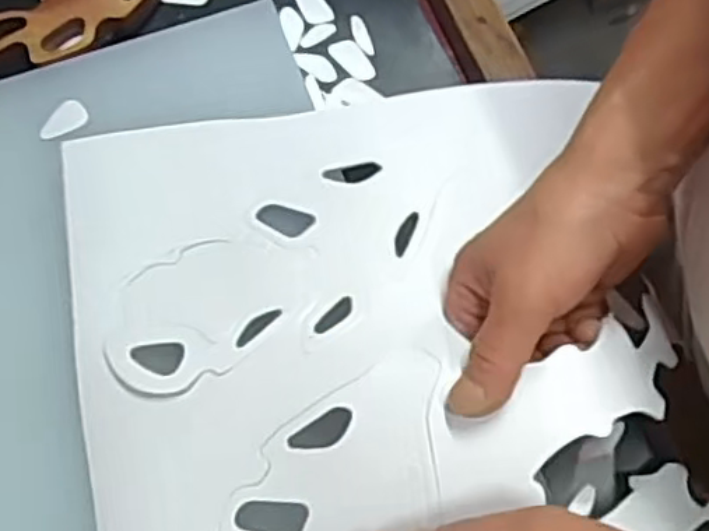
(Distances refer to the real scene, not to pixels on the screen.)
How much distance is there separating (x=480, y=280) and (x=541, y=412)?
2.65 inches

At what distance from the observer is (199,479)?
424 mm

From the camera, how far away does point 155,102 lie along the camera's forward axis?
1.721 feet

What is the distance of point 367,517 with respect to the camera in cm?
41.2

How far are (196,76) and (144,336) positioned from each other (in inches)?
6.83

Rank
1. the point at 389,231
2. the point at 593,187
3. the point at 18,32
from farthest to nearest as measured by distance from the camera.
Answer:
1. the point at 18,32
2. the point at 389,231
3. the point at 593,187

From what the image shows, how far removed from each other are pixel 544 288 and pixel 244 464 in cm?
16.8

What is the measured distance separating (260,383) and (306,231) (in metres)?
0.094

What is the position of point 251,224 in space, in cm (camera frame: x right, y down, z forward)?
(-6.0, -2.4, 49.0)

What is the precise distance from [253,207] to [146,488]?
0.542 ft

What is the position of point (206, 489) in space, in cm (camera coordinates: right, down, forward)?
(-7.3, 11.0, 42.3)

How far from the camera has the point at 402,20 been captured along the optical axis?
574 millimetres

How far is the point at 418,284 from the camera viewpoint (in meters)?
0.451

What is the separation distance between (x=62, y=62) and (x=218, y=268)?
18.0 cm

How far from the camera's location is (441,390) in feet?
1.368

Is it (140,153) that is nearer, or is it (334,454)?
(334,454)

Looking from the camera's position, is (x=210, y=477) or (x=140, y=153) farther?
(x=140, y=153)

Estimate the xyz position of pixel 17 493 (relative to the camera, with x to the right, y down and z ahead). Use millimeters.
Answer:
(-192, 130, 487)

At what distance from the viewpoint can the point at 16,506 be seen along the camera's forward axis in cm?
48.4

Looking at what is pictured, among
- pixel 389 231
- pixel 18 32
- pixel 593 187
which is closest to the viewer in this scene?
pixel 593 187

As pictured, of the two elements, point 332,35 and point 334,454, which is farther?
point 332,35

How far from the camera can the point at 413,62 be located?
0.564 meters

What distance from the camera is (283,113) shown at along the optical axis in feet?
1.715
